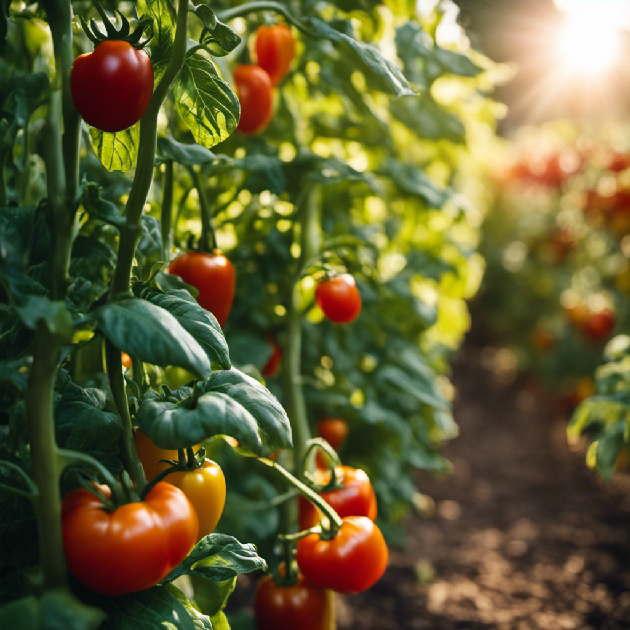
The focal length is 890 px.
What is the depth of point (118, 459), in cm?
62.1
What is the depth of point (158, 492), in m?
0.570
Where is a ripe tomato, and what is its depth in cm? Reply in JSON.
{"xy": [127, 539], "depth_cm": 53.7}
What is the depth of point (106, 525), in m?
0.542
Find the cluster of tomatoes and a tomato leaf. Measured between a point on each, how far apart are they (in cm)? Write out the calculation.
Cluster of tomatoes: at (263, 77), depth ≈ 87.6 cm
Tomato leaf: at (216, 414), depth ≈ 55.1 cm
Offset in the image plane ≈ 29.5 cm
Depth offset = 87.6 - 55.1 = 32.5 cm
Total distance = √(offset in the image plane² + depth offset²) = √(29.5² + 32.5²) = 43.9 cm
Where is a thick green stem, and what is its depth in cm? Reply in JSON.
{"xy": [47, 456], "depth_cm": 53.8}
